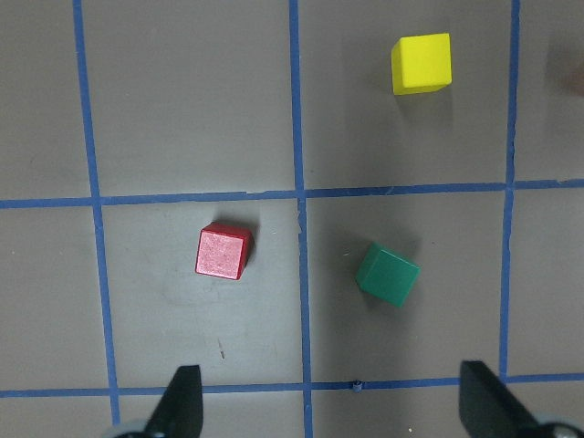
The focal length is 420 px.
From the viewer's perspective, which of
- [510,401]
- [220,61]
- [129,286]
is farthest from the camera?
[129,286]

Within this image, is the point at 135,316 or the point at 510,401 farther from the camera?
the point at 135,316

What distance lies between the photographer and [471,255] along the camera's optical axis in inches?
19.60

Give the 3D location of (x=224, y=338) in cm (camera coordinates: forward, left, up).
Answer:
(51.3, 8.5, -14.2)

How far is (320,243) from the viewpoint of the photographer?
0.497 m

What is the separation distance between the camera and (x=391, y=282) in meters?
0.449

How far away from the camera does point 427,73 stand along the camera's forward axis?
1.385ft

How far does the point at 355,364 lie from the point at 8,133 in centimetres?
48.7

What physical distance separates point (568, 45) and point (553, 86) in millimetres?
46

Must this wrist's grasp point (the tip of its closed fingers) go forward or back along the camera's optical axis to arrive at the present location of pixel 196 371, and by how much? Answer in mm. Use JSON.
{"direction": "back", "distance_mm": 19}

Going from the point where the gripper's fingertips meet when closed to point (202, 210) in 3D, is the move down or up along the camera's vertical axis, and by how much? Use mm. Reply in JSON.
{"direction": "up", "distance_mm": 70}

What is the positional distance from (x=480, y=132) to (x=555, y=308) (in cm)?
23.1

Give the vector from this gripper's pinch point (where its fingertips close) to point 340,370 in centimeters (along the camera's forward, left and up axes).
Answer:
(35.8, -4.4, -12.6)

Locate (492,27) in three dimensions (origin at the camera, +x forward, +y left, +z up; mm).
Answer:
(463, -217, 212)

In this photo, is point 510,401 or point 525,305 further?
point 525,305

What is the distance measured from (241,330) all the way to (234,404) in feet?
0.316

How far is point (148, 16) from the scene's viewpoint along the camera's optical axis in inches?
18.23

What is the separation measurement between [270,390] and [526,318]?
322 mm

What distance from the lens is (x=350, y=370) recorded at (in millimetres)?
518

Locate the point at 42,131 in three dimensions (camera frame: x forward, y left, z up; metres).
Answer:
(0.480, 0.287, 0.101)

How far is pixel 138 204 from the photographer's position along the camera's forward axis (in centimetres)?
49.2

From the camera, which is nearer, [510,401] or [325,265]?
[510,401]

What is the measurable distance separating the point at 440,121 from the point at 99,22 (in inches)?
15.48

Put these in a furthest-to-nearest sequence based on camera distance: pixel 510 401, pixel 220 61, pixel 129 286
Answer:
1. pixel 129 286
2. pixel 220 61
3. pixel 510 401

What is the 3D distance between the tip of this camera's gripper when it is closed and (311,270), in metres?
0.341

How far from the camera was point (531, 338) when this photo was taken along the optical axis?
0.511 metres

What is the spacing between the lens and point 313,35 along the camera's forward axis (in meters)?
0.465
